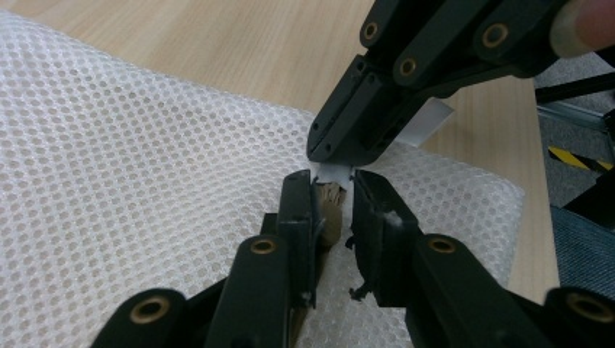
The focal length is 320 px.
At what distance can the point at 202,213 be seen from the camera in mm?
114

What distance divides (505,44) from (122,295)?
0.402 ft

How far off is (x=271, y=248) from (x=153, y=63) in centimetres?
12.6

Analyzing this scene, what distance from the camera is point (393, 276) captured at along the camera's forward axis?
0.229 ft

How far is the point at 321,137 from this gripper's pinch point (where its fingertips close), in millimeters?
22

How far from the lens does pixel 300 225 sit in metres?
0.070

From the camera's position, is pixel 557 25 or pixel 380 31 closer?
pixel 557 25

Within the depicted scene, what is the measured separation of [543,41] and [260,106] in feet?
0.324

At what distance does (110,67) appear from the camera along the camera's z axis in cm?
13.5

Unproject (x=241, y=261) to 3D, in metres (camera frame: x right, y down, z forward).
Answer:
(-0.013, 0.017, 0.061)

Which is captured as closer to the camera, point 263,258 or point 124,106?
point 263,258

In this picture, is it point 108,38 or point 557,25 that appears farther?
point 108,38

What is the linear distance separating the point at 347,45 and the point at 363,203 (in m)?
0.121

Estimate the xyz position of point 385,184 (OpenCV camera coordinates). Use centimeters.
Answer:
(2.1, 0.3, 8.5)

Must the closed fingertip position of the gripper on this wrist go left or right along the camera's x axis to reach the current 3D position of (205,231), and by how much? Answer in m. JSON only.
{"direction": "left", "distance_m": 0.045}

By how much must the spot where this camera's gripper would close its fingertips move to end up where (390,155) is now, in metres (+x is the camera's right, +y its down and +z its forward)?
(0.024, -0.015, 0.015)

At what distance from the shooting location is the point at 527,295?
4.61 inches

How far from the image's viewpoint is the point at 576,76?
1281 mm

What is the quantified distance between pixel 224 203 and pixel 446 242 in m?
0.078

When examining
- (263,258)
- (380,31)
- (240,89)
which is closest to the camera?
(263,258)

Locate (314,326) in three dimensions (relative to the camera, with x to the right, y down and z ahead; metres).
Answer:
(0.002, 0.049, 0.100)

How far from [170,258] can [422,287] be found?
0.081 m

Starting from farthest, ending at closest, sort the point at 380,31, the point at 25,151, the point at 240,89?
the point at 240,89 > the point at 25,151 > the point at 380,31

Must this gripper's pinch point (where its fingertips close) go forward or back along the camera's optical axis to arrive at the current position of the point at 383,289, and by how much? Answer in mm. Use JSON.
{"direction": "back", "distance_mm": 43}

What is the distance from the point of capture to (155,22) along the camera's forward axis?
161 mm

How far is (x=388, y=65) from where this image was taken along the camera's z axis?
9.9 centimetres

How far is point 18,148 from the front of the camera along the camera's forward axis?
0.377 ft
